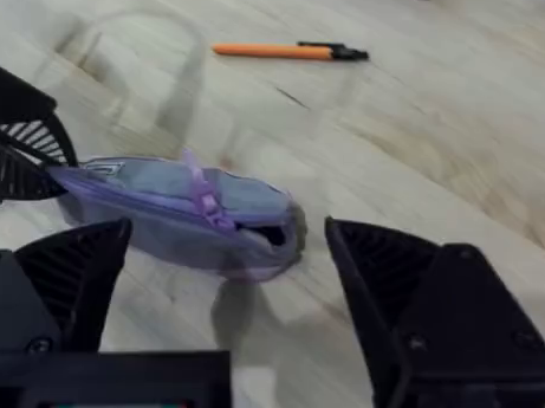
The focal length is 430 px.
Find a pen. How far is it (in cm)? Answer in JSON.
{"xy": [307, 51], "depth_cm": 39.6}
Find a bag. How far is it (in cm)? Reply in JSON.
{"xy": [218, 224], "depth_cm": 29.1}
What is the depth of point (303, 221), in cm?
37.6
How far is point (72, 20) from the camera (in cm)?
47.5
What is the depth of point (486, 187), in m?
0.348
